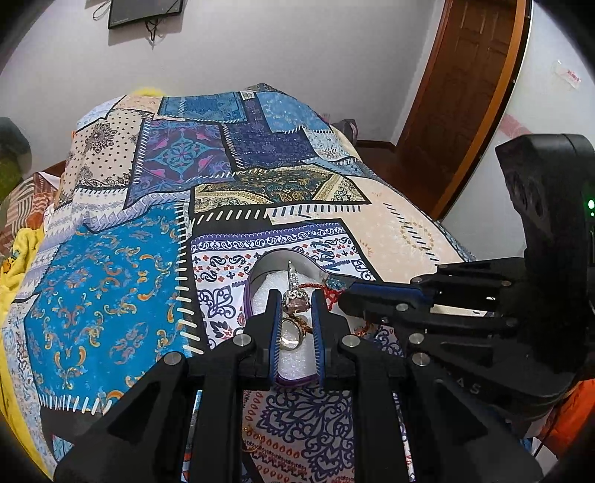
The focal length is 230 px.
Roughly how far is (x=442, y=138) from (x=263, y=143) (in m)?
1.661

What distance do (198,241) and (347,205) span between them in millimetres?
196

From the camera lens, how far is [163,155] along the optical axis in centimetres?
37.9

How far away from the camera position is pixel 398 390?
0.191 ft

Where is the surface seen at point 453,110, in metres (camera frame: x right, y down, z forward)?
(1.213, -1.006, 1.259)

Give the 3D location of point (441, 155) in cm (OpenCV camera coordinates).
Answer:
(115.6, -67.6, 149.6)

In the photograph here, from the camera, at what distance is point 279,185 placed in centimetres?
29.2

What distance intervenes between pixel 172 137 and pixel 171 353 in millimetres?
490

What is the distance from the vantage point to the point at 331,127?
619 mm

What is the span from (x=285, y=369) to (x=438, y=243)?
276mm

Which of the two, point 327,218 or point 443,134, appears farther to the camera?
point 443,134

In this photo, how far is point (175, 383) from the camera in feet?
0.169

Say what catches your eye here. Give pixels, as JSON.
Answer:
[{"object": "silver ring", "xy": [295, 297]}, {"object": "gold ring", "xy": [290, 333]}, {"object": "patchwork bedspread", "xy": [104, 297]}]

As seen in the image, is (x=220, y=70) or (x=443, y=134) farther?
(x=443, y=134)

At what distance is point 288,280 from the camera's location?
168 millimetres

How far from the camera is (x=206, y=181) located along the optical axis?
1.107 ft

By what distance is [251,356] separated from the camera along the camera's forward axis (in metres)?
0.072

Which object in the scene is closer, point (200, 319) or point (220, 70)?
point (200, 319)
